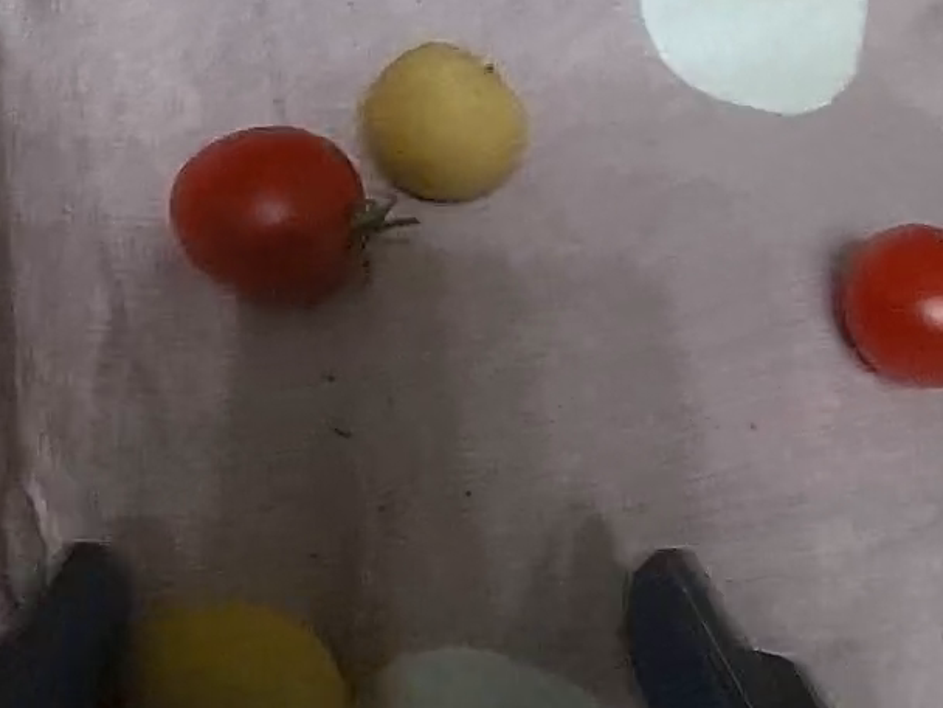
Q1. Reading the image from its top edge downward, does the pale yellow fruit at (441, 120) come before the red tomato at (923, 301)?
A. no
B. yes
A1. B

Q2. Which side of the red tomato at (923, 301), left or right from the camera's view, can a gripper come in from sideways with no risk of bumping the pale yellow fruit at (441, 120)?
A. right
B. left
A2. A

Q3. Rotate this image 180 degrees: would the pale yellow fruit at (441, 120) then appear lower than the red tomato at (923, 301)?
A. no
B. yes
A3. B

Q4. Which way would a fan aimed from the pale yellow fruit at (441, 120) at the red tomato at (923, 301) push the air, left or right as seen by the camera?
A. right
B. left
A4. A

